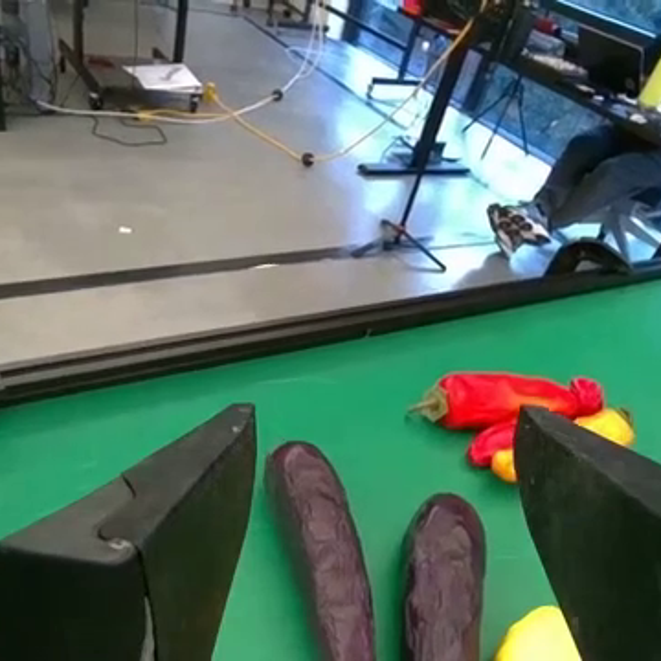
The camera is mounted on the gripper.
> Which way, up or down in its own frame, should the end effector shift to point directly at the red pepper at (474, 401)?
down
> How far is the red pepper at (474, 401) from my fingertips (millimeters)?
307
